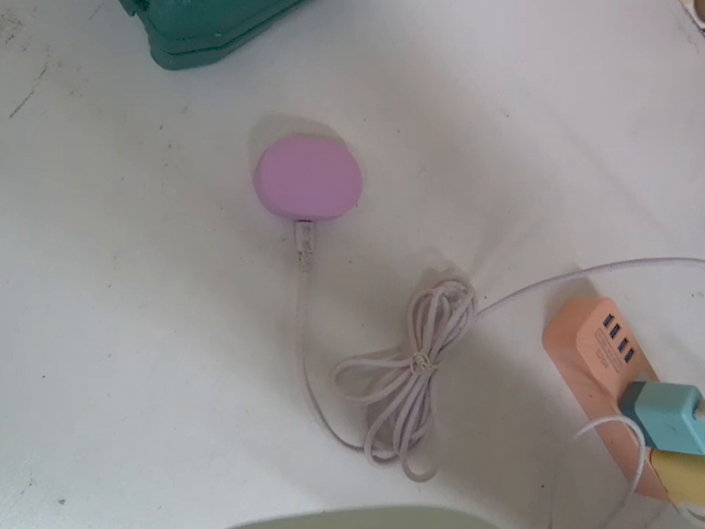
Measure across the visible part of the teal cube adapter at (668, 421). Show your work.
Physical size ≈ 4.5 cm
Edge pixels: (665, 451), (674, 384)
Apparent size = √((674 − 665)² + (451 − 384)²) = 68 px
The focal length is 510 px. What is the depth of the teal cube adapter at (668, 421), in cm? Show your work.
Depth = focal length × physical size ÷ apparent size = 510 × 4.5 ÷ 68 = 33.8 cm
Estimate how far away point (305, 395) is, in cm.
29.2
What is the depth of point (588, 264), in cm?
39.9
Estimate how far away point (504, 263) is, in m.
0.364
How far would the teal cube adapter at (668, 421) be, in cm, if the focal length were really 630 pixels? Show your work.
Depth = focal length × physical size ÷ apparent size = 630 × 4.5 ÷ 68 = 41.7 cm
